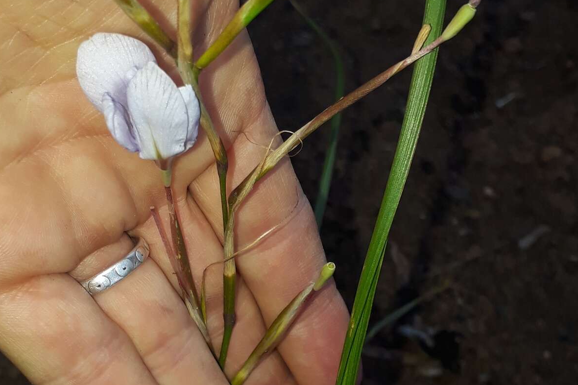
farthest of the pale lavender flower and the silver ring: the silver ring
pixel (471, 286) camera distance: 51.5 centimeters
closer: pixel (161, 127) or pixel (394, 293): pixel (161, 127)
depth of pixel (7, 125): 35.9 centimeters
